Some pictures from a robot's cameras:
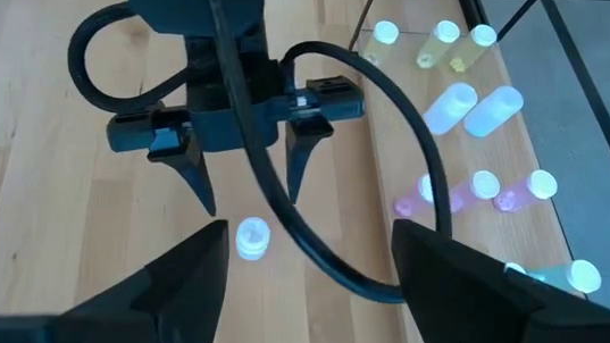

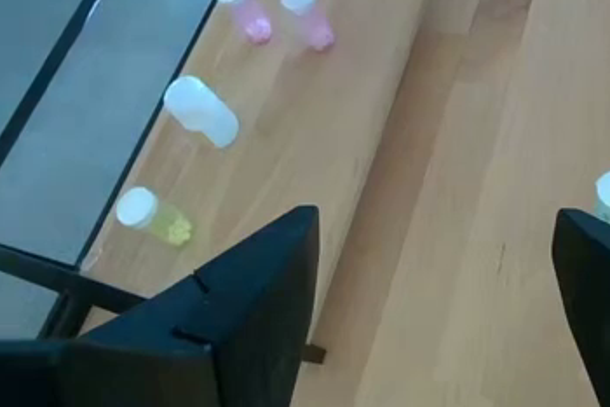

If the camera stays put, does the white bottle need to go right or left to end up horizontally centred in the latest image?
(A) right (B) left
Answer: A
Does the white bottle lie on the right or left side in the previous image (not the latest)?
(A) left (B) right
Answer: B
